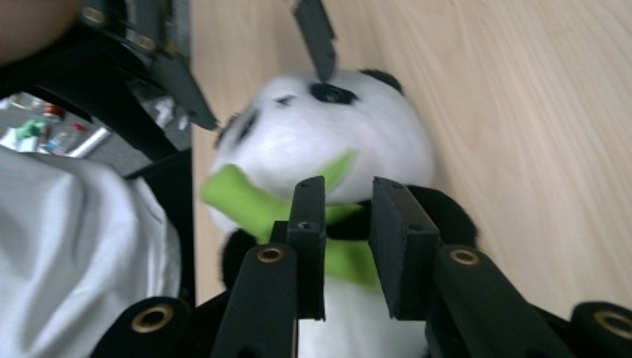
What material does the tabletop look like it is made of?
Wood
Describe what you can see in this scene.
A black and white panda plush with a green bamboo-like piece lies on a light wood-look table. Dark gripper fingers reach in from the bottom, and another dark gripper is visible at the top left. White fabric is at the lower left, with assorted clutter on the floor behind it.
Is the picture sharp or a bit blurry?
The picture is a bit blurry, with soft edges on many things.
Depth to the spot at pixel (128, 106), please. (Unit: inches)
18.7
Distance of the leaf seen at (239, 197) from the lens, in inches?
5.5
Of the two, the spot at pixel (435, 36) and the spot at pixel (269, 172), which one is farther back?
spot at pixel (435, 36)
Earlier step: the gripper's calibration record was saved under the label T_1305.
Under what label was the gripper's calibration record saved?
T_1305
